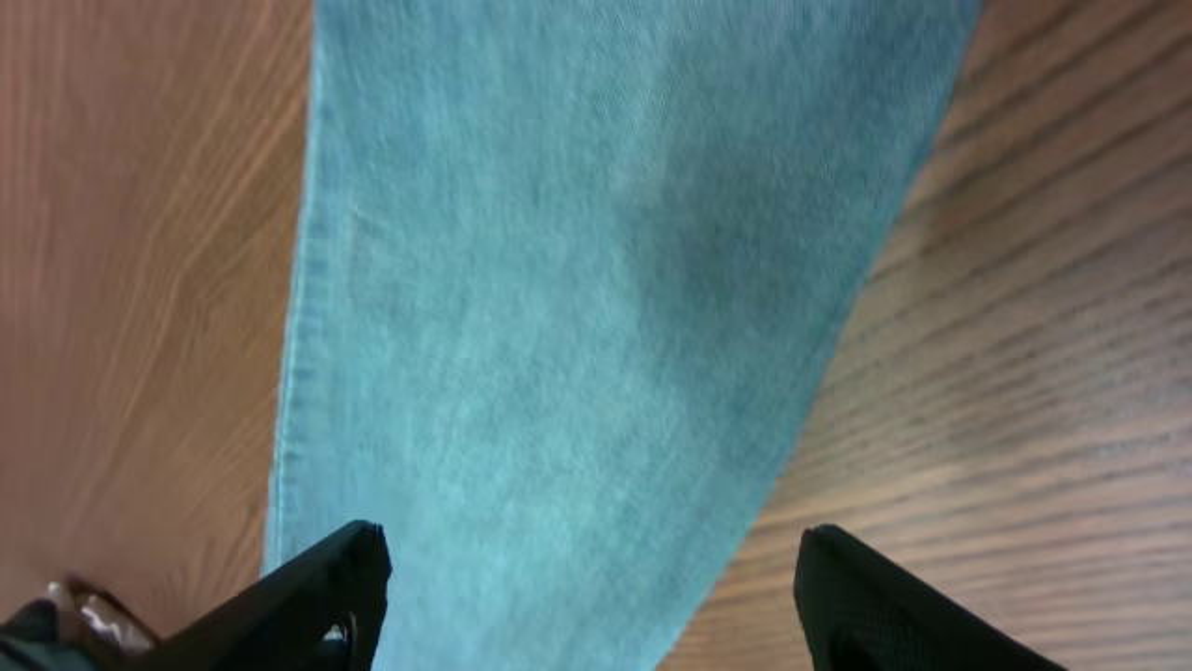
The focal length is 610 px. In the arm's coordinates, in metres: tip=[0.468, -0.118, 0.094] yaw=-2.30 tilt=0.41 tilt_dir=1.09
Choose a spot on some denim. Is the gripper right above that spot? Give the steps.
Denim: at (596, 280)
Going straight down, the gripper lands at: (729, 292)
Gap right in the image ≈ -0.042 m
Gap up in the image ≈ -0.004 m
Image right, in the arm's axes = (cos(yaw), sin(yaw)) = (cos(-2.30), sin(-2.30)) = (-0.666, -0.746)
Image up, in the arm's axes = (-sin(yaw), cos(yaw)) = (0.746, -0.666)
Move = gap right × image right + gap up × image up = -0.042 × (-0.666, -0.746) + (-0.004) × (0.746, -0.666) = (0.025, 0.034) m
New position = tip + move = (0.468, -0.118) + (0.025, 0.034) = (0.493, -0.084) m
Distance to move = √(0.025² + 0.034²) = 0.042 m
Lined up (within 0.02 m)? 0.042 ≥ 0.02, so no
